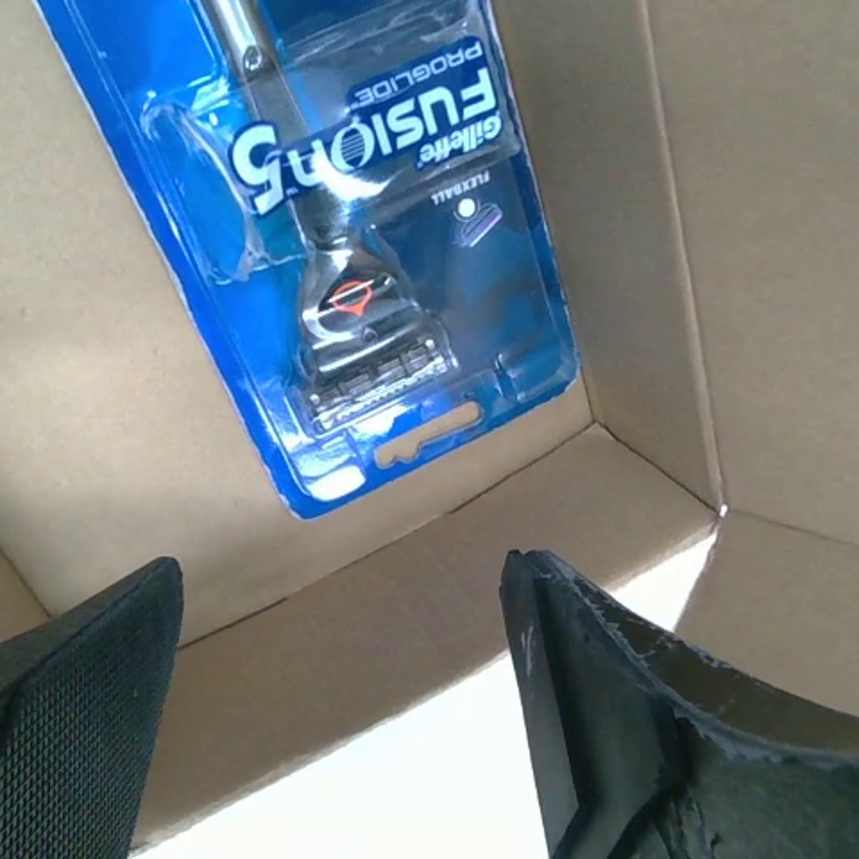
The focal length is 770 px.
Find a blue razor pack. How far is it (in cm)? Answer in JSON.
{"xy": [308, 117], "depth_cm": 17.2}
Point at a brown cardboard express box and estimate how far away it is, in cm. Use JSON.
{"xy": [840, 174], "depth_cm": 13.8}
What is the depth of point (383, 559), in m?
0.245
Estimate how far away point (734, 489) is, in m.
0.207
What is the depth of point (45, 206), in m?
0.184
